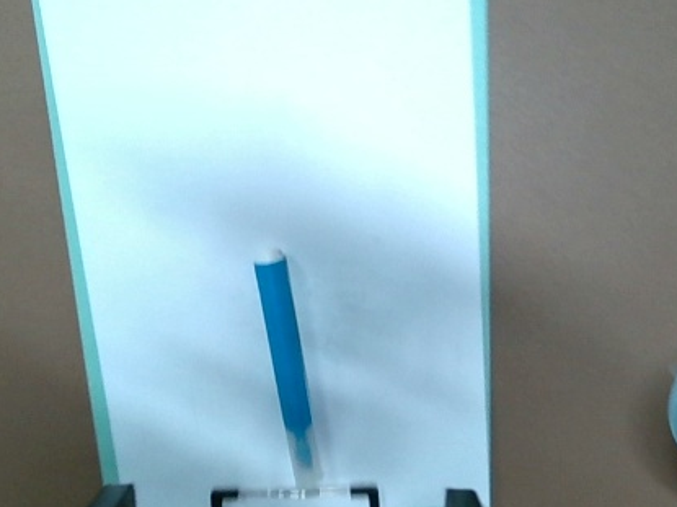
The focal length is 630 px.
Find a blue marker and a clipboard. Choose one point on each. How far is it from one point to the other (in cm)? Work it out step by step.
Blue marker: at (273, 273), depth ≈ 31.9 cm
Clipboard: at (258, 100), depth ≈ 31.7 cm
Gap across the image ≈ 8.7 cm
Depth gap = 31.9 - 31.7 = 0.2 cm
Total distance = √(gap across the image² + depth gap²) = √(8.7² + 0.2²) = 8.7 cm
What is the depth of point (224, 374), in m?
0.348
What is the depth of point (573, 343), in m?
0.335
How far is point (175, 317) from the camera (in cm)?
34.3
